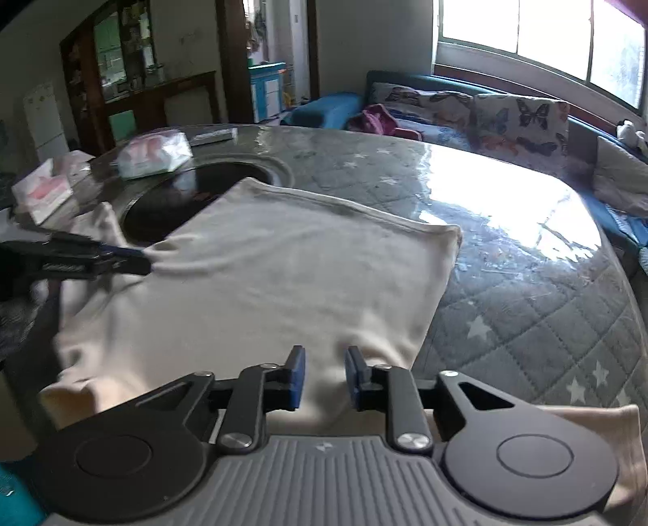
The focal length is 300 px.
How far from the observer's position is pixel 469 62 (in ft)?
5.258

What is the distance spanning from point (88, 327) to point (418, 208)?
1.105ft

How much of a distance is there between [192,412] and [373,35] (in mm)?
2163

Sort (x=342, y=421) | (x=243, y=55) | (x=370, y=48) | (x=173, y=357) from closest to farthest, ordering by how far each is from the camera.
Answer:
(x=342, y=421) < (x=173, y=357) < (x=370, y=48) < (x=243, y=55)

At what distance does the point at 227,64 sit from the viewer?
6.303 ft

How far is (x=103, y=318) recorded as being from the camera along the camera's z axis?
0.202 meters

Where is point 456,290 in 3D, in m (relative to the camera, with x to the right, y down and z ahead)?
(0.104, 0.007, 0.221)

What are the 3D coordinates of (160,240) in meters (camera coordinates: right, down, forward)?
(-0.173, -0.043, 0.285)

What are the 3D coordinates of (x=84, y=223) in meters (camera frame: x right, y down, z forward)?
(-0.345, -0.083, 0.329)

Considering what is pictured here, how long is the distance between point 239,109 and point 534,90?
90.83 inches

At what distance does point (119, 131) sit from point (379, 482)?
409.4 centimetres

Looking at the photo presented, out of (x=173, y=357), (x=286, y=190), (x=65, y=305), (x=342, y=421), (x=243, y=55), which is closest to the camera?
(x=342, y=421)

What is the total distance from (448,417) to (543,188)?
44.3 cm

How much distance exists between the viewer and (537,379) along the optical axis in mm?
160

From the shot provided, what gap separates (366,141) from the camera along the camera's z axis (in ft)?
1.446

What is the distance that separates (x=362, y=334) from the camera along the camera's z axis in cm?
18.7

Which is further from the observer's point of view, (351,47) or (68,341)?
(351,47)

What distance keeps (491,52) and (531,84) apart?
2.680ft

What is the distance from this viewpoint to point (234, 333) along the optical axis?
19.4 cm

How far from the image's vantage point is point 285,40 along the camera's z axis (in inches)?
126.28

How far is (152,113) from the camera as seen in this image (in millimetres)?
2254

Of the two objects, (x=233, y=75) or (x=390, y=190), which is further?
(x=233, y=75)
